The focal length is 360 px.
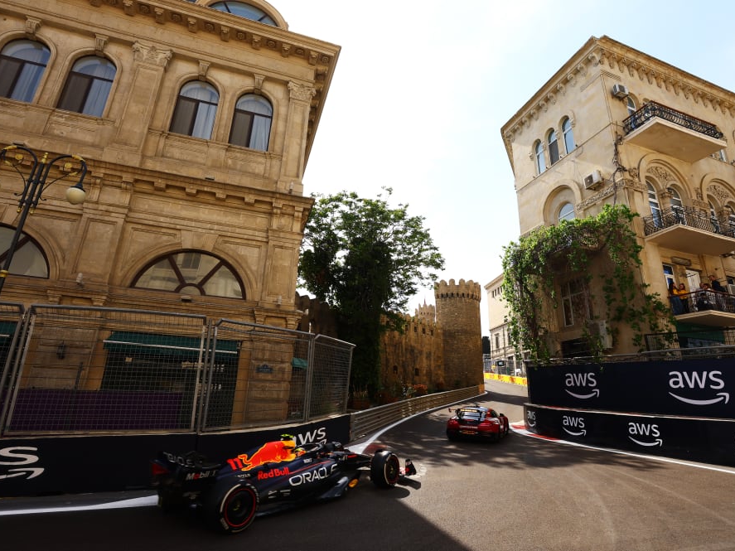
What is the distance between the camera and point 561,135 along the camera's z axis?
18059mm

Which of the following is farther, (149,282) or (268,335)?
(149,282)

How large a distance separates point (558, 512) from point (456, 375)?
28473 millimetres

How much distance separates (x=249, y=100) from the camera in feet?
41.5

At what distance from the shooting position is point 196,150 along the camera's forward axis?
37.2 ft

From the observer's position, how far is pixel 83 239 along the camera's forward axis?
31.4 ft

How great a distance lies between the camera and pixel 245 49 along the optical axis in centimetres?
1288

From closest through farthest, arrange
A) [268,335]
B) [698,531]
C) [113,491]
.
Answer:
[698,531], [113,491], [268,335]

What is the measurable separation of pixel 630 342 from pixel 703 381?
479cm

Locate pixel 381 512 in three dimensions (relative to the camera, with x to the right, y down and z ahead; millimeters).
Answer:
(186, 3084, 4641)

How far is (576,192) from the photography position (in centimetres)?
1630

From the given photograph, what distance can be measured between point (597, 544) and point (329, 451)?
3.56m

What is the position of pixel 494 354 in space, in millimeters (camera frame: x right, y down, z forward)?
(23072, 14311, 64294)

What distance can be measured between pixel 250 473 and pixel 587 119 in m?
19.4

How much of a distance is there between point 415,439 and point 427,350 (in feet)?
67.3

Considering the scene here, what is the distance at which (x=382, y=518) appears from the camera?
14.6 feet

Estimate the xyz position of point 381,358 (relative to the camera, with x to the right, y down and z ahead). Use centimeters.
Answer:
(100, 581, 2500)

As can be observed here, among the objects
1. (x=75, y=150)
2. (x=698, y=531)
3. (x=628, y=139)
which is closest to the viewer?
(x=698, y=531)

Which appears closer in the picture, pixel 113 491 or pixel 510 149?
pixel 113 491

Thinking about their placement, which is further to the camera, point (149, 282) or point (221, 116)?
point (221, 116)

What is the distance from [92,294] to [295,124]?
7.92m

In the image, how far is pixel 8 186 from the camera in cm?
965

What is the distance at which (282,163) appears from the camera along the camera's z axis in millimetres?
11874
